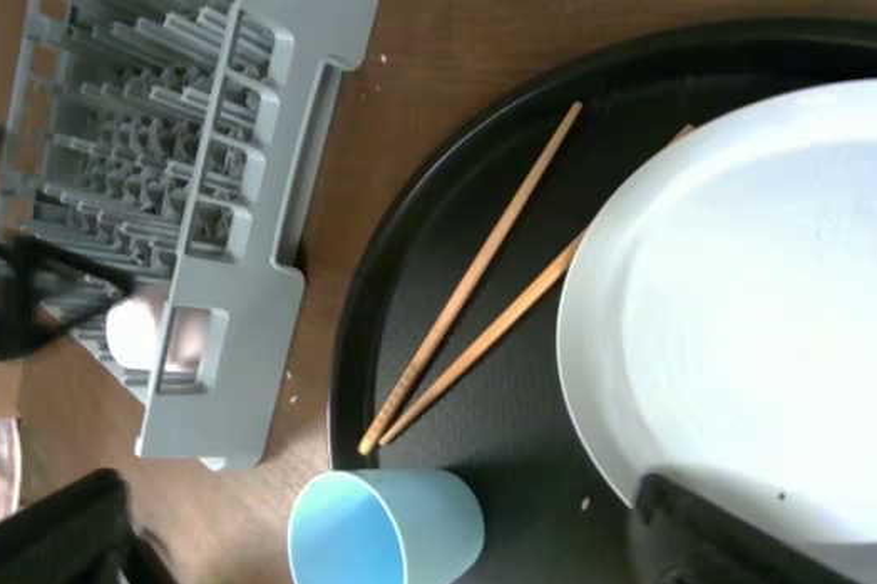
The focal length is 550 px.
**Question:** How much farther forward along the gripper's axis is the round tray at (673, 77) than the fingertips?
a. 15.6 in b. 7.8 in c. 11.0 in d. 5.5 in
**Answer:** b. 7.8 in

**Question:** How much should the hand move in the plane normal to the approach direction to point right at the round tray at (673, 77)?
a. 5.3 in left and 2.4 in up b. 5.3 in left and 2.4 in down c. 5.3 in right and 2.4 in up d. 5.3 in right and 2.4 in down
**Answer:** c. 5.3 in right and 2.4 in up

